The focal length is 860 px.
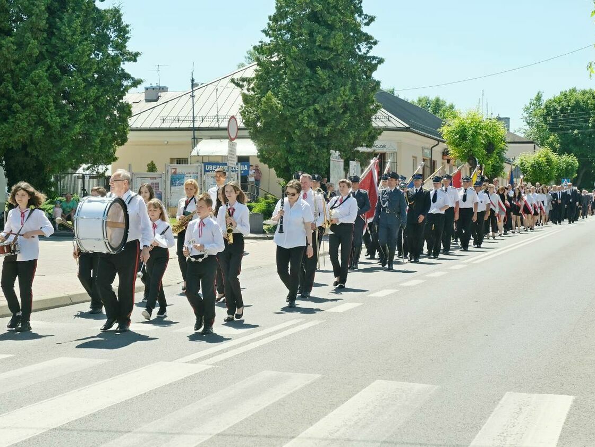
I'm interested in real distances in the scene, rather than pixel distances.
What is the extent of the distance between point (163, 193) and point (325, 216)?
17.9 meters

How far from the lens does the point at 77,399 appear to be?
6.13 m

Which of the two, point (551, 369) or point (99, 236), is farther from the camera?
point (99, 236)

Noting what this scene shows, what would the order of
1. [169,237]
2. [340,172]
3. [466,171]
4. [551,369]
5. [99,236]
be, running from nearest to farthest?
1. [551,369]
2. [99,236]
3. [169,237]
4. [340,172]
5. [466,171]

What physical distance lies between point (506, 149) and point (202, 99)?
2342 cm

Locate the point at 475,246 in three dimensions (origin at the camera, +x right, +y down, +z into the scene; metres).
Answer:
(5.17, 0.67, 25.12)

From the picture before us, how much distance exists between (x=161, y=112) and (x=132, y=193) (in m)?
41.4

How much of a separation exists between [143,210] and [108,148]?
2417 cm

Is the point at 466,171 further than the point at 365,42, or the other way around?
the point at 466,171

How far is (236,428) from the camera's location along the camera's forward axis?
5377mm

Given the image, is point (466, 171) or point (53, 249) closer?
point (53, 249)

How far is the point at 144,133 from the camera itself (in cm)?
4821

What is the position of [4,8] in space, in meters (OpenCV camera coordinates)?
(-10.12, -7.43, 29.59)

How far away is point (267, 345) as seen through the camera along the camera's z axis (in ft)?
27.7

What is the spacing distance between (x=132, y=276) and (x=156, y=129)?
128 ft

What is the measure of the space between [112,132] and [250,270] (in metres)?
17.2

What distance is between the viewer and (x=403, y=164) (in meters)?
49.2

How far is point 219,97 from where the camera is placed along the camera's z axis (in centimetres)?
4990

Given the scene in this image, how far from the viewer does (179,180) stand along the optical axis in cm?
2978

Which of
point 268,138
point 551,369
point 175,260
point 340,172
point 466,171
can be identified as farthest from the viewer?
point 466,171

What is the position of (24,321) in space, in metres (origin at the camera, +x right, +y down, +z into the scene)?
(-3.06, 1.10, 9.61)

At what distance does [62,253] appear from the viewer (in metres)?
19.9

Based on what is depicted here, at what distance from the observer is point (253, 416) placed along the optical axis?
567 cm
